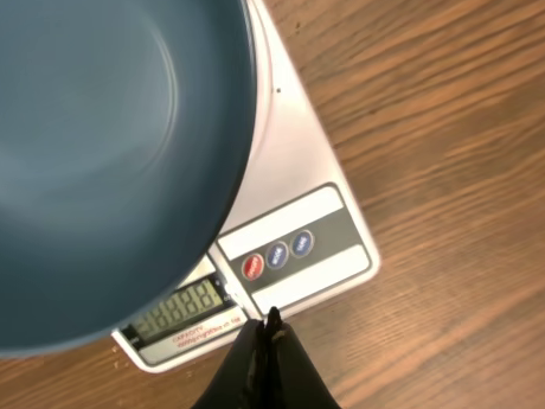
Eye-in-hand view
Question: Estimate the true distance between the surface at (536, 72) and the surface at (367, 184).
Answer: ~103mm.

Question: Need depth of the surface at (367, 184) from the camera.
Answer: ~212mm.

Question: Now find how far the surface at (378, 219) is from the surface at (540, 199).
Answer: ~91mm.

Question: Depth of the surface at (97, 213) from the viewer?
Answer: ~175mm.

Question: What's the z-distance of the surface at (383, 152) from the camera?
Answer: ~208mm.

